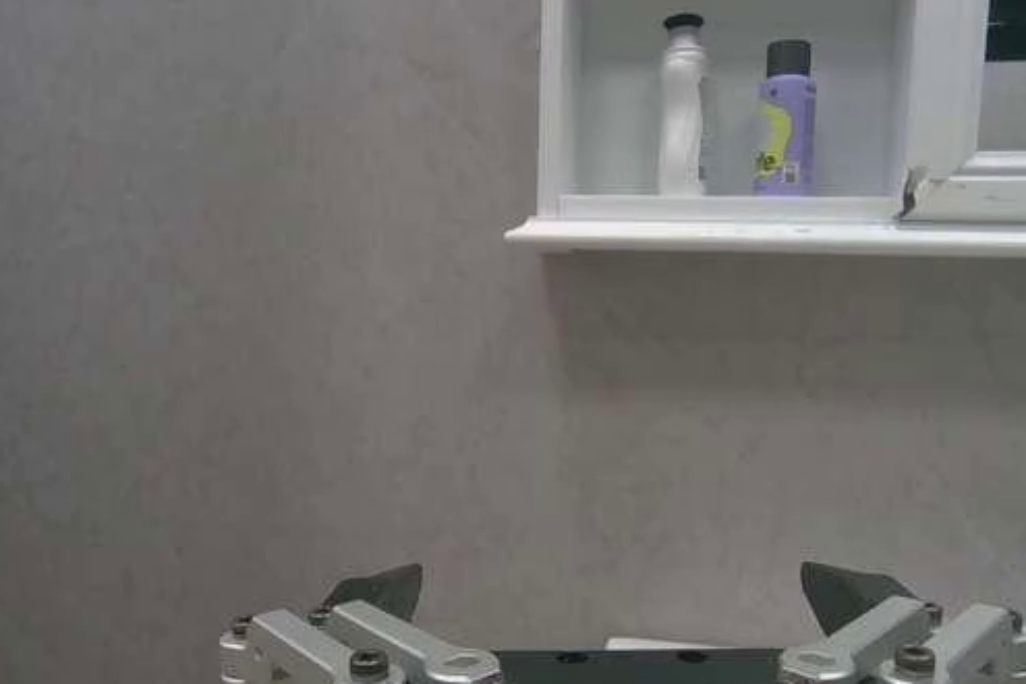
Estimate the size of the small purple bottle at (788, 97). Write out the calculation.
Physical span ~ 11.8 cm
Endpoints: (783, 193), (791, 40)
Span in pixels = sqrt((791 - 783)**2 + (193 - 40)**2) = 153 px
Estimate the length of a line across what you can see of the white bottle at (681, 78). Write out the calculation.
Physical span ~ 14.5 cm
Endpoints: (681, 15), (681, 193)
Span in pixels = 193 - 15 = 178 px
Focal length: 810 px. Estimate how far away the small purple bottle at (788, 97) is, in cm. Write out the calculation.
Distance from the camera = focal length * physical span / span in pixels = 810 * 11.8 / 153 = 62.5 cm
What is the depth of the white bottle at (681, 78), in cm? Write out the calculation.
Distance from the camera = focal length * physical span / span in pixels = 810 * 14.5 / 178 = 66.0 cm
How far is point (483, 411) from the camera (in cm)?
77.5
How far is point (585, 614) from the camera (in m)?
0.779
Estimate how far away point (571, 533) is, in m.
0.773
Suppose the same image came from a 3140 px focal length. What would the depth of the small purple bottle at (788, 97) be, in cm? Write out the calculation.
Distance from the camera = focal length * physical span / span in pixels = 3140 * 11.8 / 153 = 242.2 cm
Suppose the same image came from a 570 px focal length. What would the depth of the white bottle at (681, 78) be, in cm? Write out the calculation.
Distance from the camera = focal length * physical span / span in pixels = 570 * 14.5 / 178 = 46.4 cm
